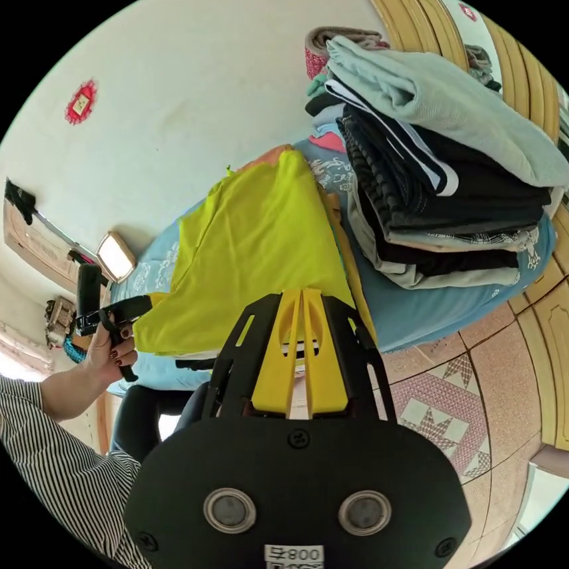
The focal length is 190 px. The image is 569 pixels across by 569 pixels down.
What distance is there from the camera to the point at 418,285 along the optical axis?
31.3cm

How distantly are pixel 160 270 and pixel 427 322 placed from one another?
1.317 m

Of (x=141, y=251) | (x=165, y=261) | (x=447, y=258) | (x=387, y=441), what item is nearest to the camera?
(x=387, y=441)

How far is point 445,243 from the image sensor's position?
0.254 metres

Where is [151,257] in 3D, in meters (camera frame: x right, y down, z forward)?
(-1.030, -0.220, 1.244)

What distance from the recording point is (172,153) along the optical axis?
0.922 m

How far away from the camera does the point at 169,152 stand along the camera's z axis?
2.981ft

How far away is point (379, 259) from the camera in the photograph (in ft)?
1.105

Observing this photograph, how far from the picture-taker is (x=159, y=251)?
118.9 centimetres

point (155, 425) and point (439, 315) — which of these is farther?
point (155, 425)

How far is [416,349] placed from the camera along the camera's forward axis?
782 mm

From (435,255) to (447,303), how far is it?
11.7cm

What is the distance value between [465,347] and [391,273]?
33.91 inches

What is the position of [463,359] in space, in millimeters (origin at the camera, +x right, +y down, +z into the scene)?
(915, 377, 625)

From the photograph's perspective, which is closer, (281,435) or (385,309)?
(281,435)

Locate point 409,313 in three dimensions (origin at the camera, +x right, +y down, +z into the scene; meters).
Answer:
(0.259, 0.059, 0.333)

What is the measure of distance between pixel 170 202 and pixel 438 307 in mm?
1609

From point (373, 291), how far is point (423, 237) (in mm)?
156

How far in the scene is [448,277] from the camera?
281 mm

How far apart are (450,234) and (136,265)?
1.981 metres

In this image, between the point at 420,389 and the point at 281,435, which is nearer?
the point at 281,435

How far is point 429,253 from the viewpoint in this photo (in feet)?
0.914

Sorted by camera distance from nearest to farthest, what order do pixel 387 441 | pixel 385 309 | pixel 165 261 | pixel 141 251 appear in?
pixel 387 441 < pixel 385 309 < pixel 165 261 < pixel 141 251
